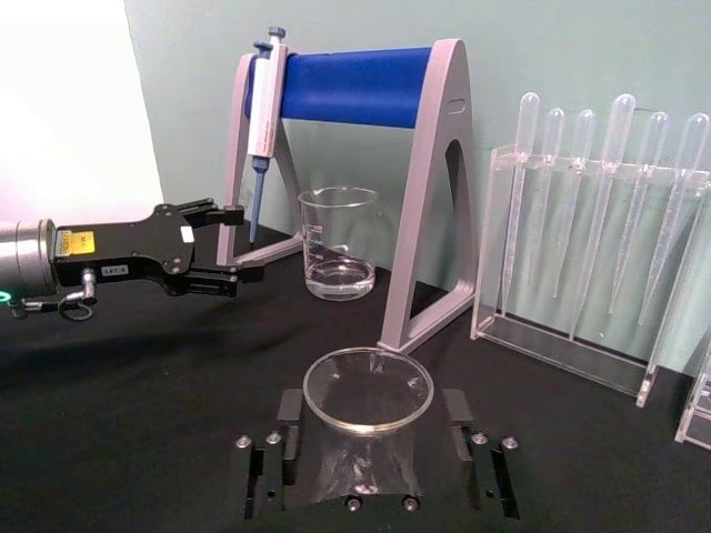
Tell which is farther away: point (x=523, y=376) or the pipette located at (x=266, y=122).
the pipette located at (x=266, y=122)
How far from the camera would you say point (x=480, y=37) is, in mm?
420 millimetres
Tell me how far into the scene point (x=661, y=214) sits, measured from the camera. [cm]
35.8 centimetres
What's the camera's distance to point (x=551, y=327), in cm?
45.7 centimetres
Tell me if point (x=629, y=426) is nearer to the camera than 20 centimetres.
no
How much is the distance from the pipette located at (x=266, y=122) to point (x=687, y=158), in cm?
38.2 centimetres
